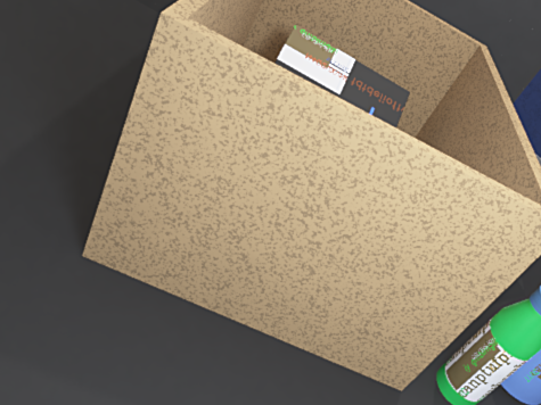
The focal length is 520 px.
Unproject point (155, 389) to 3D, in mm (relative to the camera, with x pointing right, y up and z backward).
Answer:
(-80, -132, -387)

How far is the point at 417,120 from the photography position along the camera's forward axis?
0.727 metres

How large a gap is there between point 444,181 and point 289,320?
0.604 ft

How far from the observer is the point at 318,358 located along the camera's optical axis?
46.1 cm

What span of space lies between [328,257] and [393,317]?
0.263 ft

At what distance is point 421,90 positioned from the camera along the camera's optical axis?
701mm

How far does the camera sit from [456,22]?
3.310 feet

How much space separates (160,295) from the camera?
44.7 centimetres

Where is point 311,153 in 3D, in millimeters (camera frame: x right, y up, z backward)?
(28, 33, -349)

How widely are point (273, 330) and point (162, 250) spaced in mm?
117

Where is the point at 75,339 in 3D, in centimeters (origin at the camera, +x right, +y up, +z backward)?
(-13.5, -9.6, -39.3)

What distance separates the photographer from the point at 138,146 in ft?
1.227

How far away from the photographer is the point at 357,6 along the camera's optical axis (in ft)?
2.156

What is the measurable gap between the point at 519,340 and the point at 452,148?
0.783 feet

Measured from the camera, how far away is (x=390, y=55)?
683mm

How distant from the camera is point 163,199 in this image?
1.302ft

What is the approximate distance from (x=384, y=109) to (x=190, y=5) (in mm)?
312
